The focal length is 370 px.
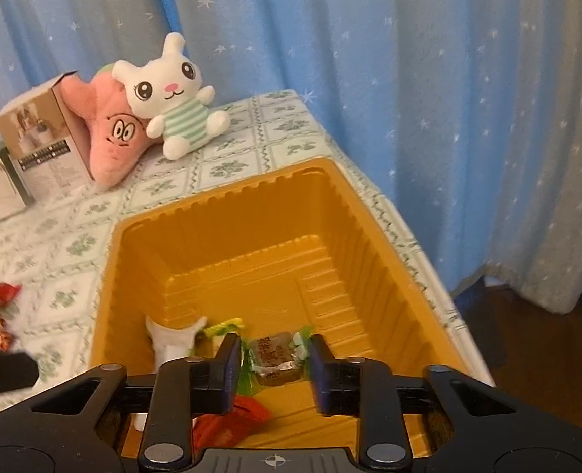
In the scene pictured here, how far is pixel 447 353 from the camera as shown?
0.592ft

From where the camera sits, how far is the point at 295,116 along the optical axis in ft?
1.995

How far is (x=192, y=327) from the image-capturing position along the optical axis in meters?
0.289

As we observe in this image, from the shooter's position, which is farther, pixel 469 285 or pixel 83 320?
pixel 469 285

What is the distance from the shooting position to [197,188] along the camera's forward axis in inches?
19.00

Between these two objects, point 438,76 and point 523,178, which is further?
point 523,178

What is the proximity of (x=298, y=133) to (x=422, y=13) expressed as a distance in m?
0.387

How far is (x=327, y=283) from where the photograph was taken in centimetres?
32.5

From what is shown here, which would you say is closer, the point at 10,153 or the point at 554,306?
the point at 10,153

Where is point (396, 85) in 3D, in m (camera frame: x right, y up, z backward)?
(0.230, 0.329, -0.759)

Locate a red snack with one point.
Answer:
(235,419)

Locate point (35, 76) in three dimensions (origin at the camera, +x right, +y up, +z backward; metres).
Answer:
(-0.671, 0.438, -0.780)

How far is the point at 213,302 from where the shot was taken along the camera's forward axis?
33.3cm

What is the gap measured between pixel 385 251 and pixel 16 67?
3.354 ft

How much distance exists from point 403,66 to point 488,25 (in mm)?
219

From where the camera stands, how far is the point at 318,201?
35.7 cm

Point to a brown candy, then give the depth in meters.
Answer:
[275, 352], 0.137 meters

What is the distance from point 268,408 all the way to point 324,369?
0.168m

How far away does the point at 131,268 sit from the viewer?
0.317 m

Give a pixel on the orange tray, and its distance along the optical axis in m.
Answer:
(225,200), 0.349 m
